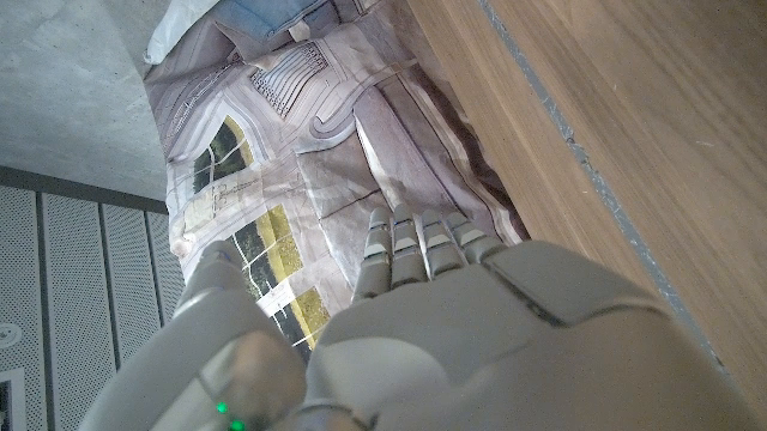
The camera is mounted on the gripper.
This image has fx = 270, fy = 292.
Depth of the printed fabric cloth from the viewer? 66.3 cm
